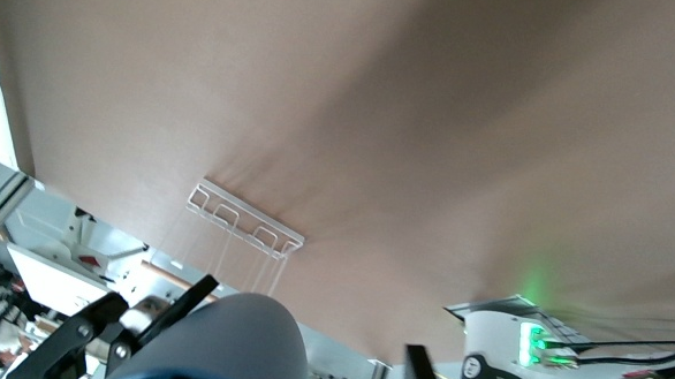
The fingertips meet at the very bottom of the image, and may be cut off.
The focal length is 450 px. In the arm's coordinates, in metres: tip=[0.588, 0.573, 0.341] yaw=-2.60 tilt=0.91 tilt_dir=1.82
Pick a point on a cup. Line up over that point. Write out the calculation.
Cup: at (230, 355)
Going straight down, the gripper lands at: (313, 363)
Gap right in the picture: about -0.024 m
Gap up in the picture: about 0.018 m
Picture right, in the arm's axes = (cos(yaw), sin(yaw)) = (cos(-2.60), sin(-2.60)) = (-0.857, -0.516)
Picture up, in the arm's axes = (-sin(yaw), cos(yaw)) = (0.516, -0.857)
Move = gap right * picture right + gap up * picture up = -0.024 * (-0.857, -0.516) + 0.018 * (0.516, -0.857) = (0.030, -0.003) m
Target = tip + move = (0.588, 0.573) + (0.030, -0.003) = (0.618, 0.570) m
Length of the move = sqrt(0.030^2 + (-0.003)^2) = 0.030 m
Lined up before moving (within 0.02 m)? 0.030 >= 0.02, so no
